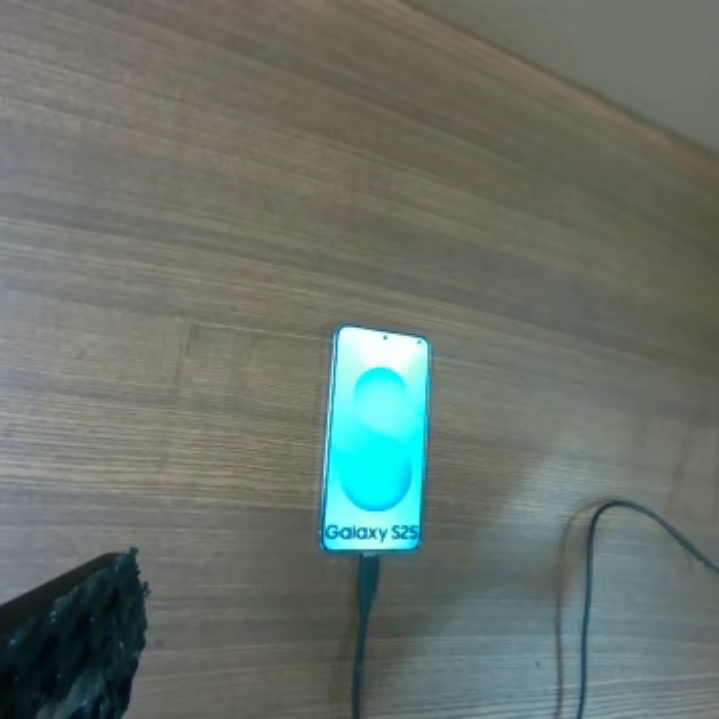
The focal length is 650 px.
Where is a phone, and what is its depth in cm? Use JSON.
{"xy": [378, 398], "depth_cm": 43.4}
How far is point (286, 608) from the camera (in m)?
0.390
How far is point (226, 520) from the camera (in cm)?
38.0
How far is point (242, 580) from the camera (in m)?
0.379
